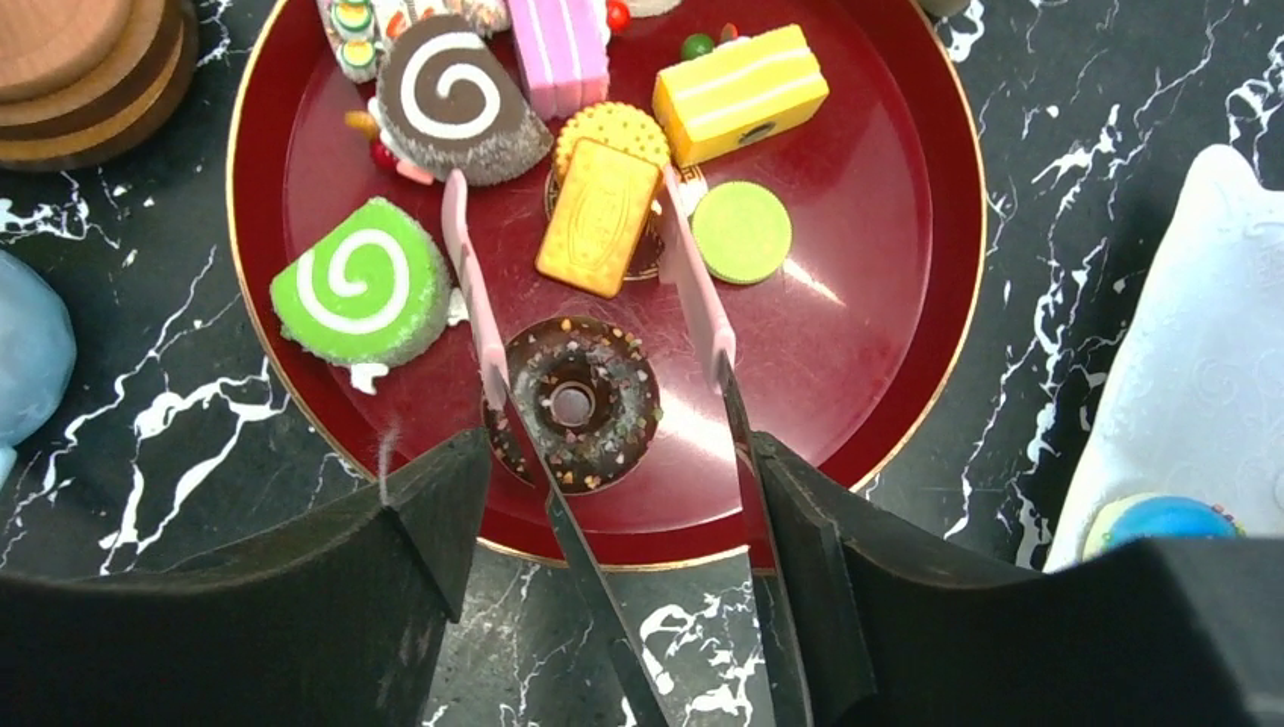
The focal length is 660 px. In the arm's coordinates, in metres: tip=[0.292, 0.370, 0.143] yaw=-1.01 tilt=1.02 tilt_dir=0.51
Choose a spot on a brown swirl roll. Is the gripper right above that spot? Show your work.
Brown swirl roll: at (455, 99)
Spot straight below the gripper: (597, 456)
Gap right in the picture ~ -0.052 m
Gap up in the picture ~ 0.128 m
Picture right, in the arm's axes = (cos(yaw), sin(yaw)) = (cos(-1.01), sin(-1.01)) = (0.532, -0.847)
Picture up, in the arm's axes = (-sin(yaw), cos(yaw)) = (0.847, 0.532)
Move = gap right * picture right + gap up * picture up = -0.052 * (0.532, -0.847) + 0.128 * (0.847, 0.532) = (0.081, 0.112) m
New position = tip + move = (0.292, 0.370) + (0.081, 0.112) = (0.373, 0.482) m
Length of the move = sqrt(0.081**2 + 0.112**2) = 0.138 m
Lined up (within 0.02 m)? 0.138 >= 0.02, so no
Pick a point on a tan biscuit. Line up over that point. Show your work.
Tan biscuit: at (601, 212)
Spot straight below the gripper: (597, 456)
Gap right in the picture ~ 0.002 m
Gap up in the picture ~ 0.093 m
Picture right, in the arm's axes = (cos(yaw), sin(yaw)) = (cos(-1.01), sin(-1.01)) = (0.532, -0.847)
Picture up, in the arm's axes = (-sin(yaw), cos(yaw)) = (0.847, 0.532)
Move = gap right * picture right + gap up * picture up = 0.002 * (0.532, -0.847) + 0.093 * (0.847, 0.532) = (0.080, 0.048) m
New position = tip + move = (0.292, 0.370) + (0.080, 0.048) = (0.372, 0.418) m
Length of the move = sqrt(0.080**2 + 0.048**2) = 0.093 m
Lined up already (within 0.02 m)? 0.093 >= 0.02, so no
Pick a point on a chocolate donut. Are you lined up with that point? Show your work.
Chocolate donut: at (576, 402)
Spot straight below the gripper: (597, 456)
Gap right in the picture ~ -0.008 m
Gap up in the picture ~ 0.019 m
Picture right, in the arm's axes = (cos(yaw), sin(yaw)) = (cos(-1.01), sin(-1.01)) = (0.532, -0.847)
Picture up, in the arm's axes = (-sin(yaw), cos(yaw)) = (0.847, 0.532)
Move = gap right * picture right + gap up * picture up = -0.008 * (0.532, -0.847) + 0.019 * (0.847, 0.532) = (0.012, 0.017) m
New position = tip + move = (0.292, 0.370) + (0.012, 0.017) = (0.304, 0.387) m
Length of the move = sqrt(0.012**2 + 0.017**2) = 0.021 m
Lined up (within 0.02 m)? 0.021 >= 0.02, so no
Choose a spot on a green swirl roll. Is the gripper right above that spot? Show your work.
Green swirl roll: at (361, 283)
Spot straight below the gripper: (597, 456)
Gap right in the picture ~ -0.083 m
Gap up in the picture ~ 0.060 m
Picture right, in the arm's axes = (cos(yaw), sin(yaw)) = (cos(-1.01), sin(-1.01)) = (0.532, -0.847)
Picture up, in the arm's axes = (-sin(yaw), cos(yaw)) = (0.847, 0.532)
Move = gap right * picture right + gap up * picture up = -0.083 * (0.532, -0.847) + 0.060 * (0.847, 0.532) = (0.007, 0.102) m
New position = tip + move = (0.292, 0.370) + (0.007, 0.102) = (0.299, 0.472) m
Length of the move = sqrt(0.007**2 + 0.102**2) = 0.102 m
Lined up (within 0.02 m)? 0.102 >= 0.02, so no
